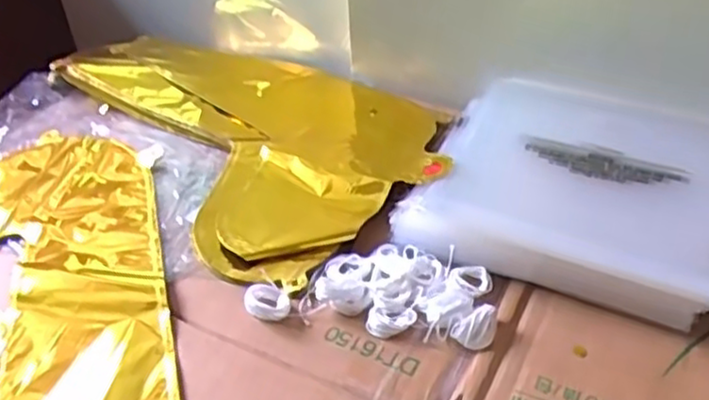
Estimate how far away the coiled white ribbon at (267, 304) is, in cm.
48.4
